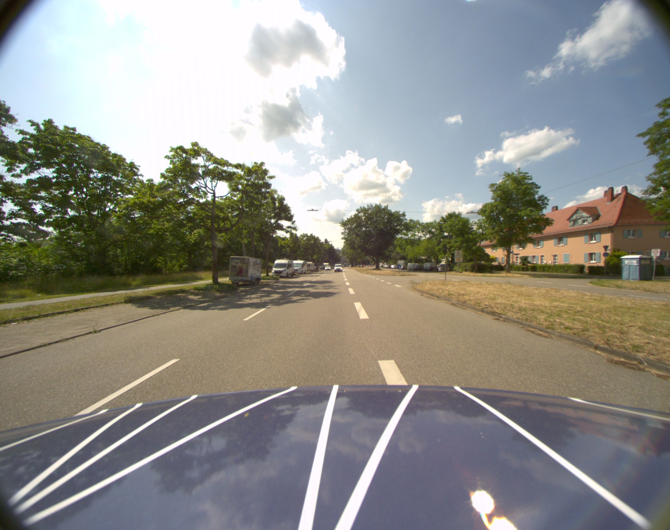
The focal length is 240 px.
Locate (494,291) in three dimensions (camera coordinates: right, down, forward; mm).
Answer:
(8738, 1300, 13033)

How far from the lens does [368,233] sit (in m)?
56.2

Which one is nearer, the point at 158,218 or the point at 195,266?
the point at 158,218

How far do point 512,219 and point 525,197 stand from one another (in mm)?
3042

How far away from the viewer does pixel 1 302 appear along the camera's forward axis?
1050 cm

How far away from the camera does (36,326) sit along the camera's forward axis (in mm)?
6939

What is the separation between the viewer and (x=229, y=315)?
341 inches

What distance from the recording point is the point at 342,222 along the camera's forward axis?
215 feet

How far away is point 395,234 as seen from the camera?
53468mm

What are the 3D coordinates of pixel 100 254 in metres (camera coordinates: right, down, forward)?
(-24.34, -1.35, 24.28)

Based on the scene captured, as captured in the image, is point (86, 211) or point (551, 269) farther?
point (551, 269)

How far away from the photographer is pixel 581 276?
101 feet

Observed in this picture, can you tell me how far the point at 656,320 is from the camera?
6059 mm

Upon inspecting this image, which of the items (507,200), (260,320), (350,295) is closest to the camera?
(260,320)

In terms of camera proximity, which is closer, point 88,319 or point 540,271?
point 88,319

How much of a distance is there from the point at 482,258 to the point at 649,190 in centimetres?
2810

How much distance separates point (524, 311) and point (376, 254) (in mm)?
49500

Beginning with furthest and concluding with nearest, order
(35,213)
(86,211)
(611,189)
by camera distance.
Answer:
(611,189), (86,211), (35,213)

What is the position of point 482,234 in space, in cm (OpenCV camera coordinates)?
(2210, -495, 3551)

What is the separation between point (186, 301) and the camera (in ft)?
39.0

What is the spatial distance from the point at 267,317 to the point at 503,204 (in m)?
33.6

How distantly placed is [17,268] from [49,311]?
17766 mm

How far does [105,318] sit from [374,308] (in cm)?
964
